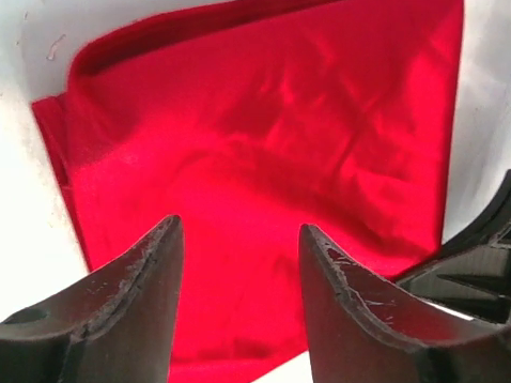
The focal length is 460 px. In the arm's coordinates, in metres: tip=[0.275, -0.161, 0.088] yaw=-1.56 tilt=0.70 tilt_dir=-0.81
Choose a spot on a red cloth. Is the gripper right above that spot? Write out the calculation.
Red cloth: pixel (249, 117)
Where the gripper would land: (154, 161)
Offset right in the image ≈ 0.049 m
Offset up in the image ≈ 0.012 m
Image right, in the arm's axes = (cos(yaw), sin(yaw)) = (cos(-1.56), sin(-1.56)) = (0.011, -1.000)
Image up, in the arm's axes = (-sin(yaw), cos(yaw)) = (1.000, 0.011)
Move = offset right × image right + offset up × image up = 0.049 × (0.011, -1.000) + 0.012 × (1.000, 0.011) = (0.013, -0.049) m
Goal = tip + move = (0.275, -0.161) + (0.013, -0.049) = (0.288, -0.210) m
Length of the move = √(0.013² + (-0.049)²) = 0.051 m
Lined up (within 0.02 m)? 0.051 ≥ 0.02, so no
